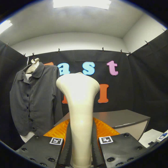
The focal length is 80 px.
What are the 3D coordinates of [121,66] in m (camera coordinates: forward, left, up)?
(1.235, -0.675, 0.365)

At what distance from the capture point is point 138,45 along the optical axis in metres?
1.33

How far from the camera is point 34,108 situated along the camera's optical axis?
1.372ft

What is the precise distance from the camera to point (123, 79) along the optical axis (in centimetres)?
118.8

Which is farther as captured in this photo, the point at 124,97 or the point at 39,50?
the point at 39,50

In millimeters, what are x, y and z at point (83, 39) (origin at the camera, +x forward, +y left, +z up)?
(1922, 1, 1513)

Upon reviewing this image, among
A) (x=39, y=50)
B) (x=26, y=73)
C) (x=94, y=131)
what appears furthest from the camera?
(x=39, y=50)

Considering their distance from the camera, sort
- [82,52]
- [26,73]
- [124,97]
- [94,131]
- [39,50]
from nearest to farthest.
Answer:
[94,131] → [26,73] → [124,97] → [82,52] → [39,50]

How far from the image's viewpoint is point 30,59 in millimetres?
1319

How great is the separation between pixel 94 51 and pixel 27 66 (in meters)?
1.16

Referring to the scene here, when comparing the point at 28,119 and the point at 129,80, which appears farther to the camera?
the point at 129,80

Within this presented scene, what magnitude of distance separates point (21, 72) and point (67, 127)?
0.69 meters

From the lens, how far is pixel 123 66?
1.24 m

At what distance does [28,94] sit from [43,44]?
2.20 m

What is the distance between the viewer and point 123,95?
3.734 feet

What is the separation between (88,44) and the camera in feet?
6.21

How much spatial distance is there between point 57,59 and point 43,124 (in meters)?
1.22

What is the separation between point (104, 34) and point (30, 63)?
2.45m

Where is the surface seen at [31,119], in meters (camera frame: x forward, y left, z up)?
(0.389, 0.366, -0.279)

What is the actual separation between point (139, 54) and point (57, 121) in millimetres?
1616

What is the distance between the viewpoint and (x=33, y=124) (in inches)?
14.68

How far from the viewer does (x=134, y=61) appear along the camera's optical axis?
1.17 meters

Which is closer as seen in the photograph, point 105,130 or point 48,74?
point 105,130
